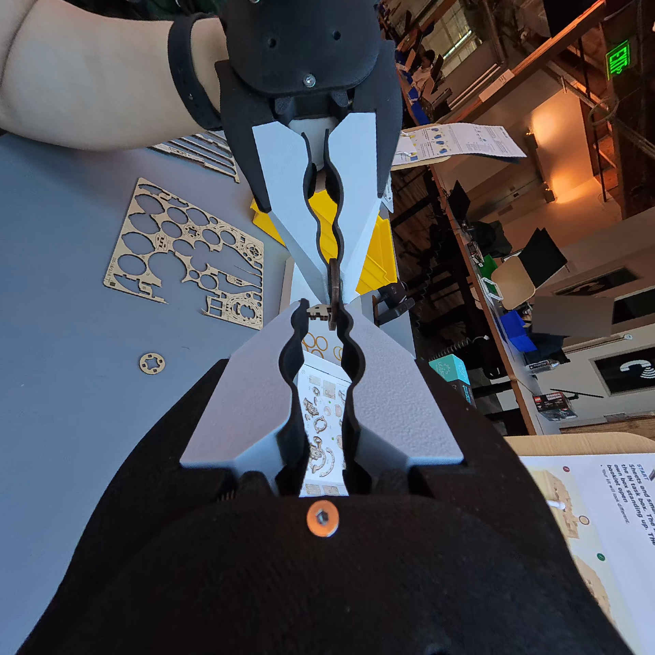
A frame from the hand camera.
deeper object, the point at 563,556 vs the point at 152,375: The point at 152,375
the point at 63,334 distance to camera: 9 in
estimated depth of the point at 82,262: 10 in
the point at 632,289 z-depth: 130 in
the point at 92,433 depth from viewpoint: 9 in
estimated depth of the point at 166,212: 14 in
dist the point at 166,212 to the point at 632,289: 192 in
